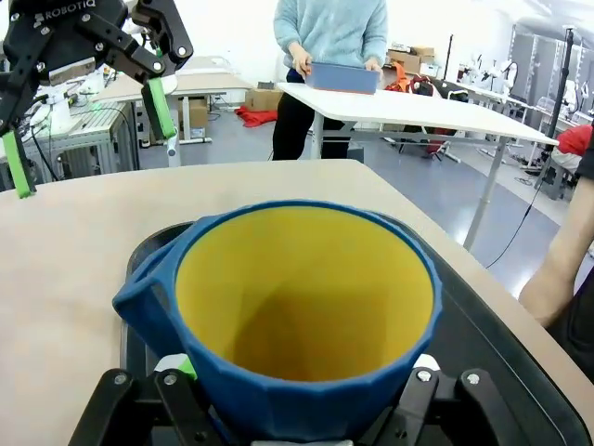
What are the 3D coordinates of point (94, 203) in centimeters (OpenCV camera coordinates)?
(-24.4, -3.5, 35.2)

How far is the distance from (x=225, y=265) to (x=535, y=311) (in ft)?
1.37

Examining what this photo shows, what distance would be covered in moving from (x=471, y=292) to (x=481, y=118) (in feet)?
4.04

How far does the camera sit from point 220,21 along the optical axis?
3169 mm

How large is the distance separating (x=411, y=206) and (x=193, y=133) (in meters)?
3.00

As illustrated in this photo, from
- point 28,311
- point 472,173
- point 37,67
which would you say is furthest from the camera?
point 472,173

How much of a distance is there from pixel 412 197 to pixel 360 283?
259.3 centimetres

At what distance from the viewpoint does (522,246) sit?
80.85 inches

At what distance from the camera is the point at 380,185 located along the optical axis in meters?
0.45

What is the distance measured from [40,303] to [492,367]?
1.158ft

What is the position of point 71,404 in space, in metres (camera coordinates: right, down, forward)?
(-0.137, 0.105, 0.152)

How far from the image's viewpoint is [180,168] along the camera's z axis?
0.44m

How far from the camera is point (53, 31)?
129 mm

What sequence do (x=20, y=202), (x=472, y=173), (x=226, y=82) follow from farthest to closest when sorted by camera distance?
(x=472, y=173)
(x=226, y=82)
(x=20, y=202)

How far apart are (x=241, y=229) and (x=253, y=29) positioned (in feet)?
13.06

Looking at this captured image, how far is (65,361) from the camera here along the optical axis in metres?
0.18

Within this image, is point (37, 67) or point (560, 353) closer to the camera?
point (37, 67)

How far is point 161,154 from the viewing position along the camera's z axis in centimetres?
266.9

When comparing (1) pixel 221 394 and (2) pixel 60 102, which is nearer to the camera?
(1) pixel 221 394

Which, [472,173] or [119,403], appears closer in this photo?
[119,403]

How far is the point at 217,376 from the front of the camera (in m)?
0.07

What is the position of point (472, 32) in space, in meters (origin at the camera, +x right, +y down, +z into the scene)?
(2.566, -2.927, 3.826)

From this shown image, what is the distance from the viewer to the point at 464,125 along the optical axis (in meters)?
0.98
